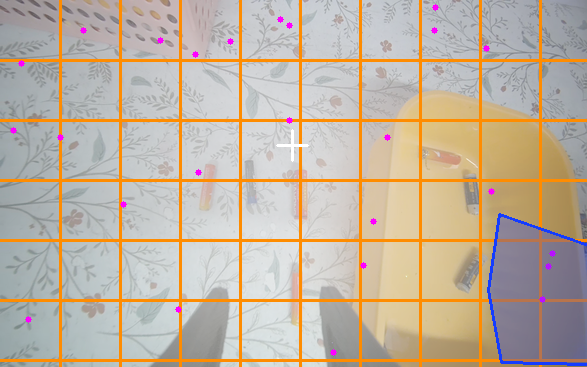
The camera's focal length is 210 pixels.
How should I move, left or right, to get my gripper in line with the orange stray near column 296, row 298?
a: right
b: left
a: right
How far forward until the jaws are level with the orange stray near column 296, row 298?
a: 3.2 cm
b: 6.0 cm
b: 6.0 cm
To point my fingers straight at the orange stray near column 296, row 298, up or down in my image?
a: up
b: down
b: down
